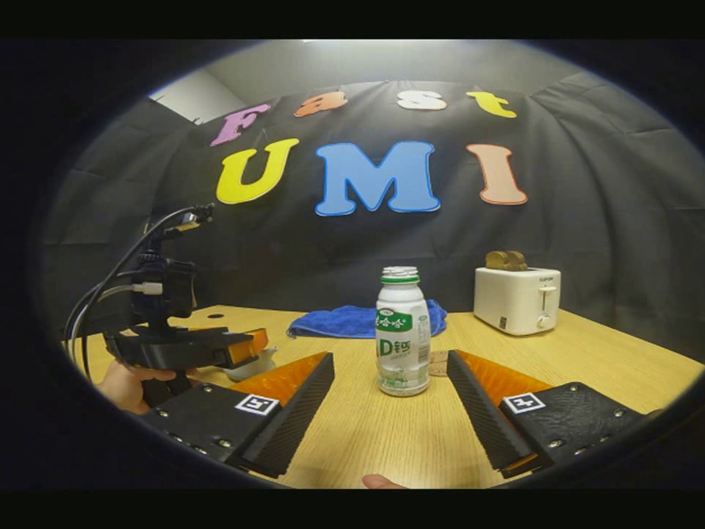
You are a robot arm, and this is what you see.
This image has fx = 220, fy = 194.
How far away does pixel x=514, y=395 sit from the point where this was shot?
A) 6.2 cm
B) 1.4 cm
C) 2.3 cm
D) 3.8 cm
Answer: A)
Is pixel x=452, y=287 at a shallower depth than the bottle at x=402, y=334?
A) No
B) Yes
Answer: A)
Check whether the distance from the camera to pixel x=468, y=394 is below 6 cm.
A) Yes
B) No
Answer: B)
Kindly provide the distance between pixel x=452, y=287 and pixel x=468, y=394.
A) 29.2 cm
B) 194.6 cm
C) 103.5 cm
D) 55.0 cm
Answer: D)
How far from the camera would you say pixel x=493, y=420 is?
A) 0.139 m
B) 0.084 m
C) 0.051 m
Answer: C)
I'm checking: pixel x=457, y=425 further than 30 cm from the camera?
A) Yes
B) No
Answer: B)
